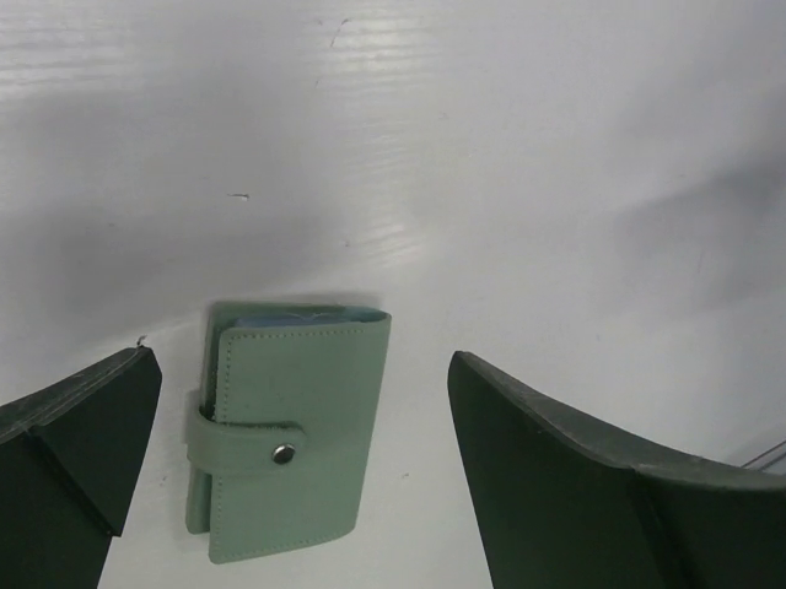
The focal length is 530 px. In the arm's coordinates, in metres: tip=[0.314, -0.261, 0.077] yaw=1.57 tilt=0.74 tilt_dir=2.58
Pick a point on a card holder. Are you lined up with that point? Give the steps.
Card holder: at (283, 417)
Spot straight below the gripper: (233, 300)
Offset right in the picture ~ 0.014 m
Offset up in the picture ~ -0.047 m
Picture right, in the arm's axes = (cos(yaw), sin(yaw)) = (cos(1.57), sin(1.57)) = (0.001, 1.000)
Picture up, in the arm's axes = (-sin(yaw), cos(yaw)) = (-1.000, 0.001)
Move = offset right * picture right + offset up * picture up = 0.014 * (0.001, 1.000) + (-0.047) * (-1.000, 0.001) = (0.047, 0.014) m
Goal = tip + move = (0.314, -0.261) + (0.047, 0.014) = (0.361, -0.247) m
Length of the move = sqrt(0.047**2 + 0.014**2) = 0.049 m
Lined up (within 0.02 m)? 0.049 >= 0.02, so no
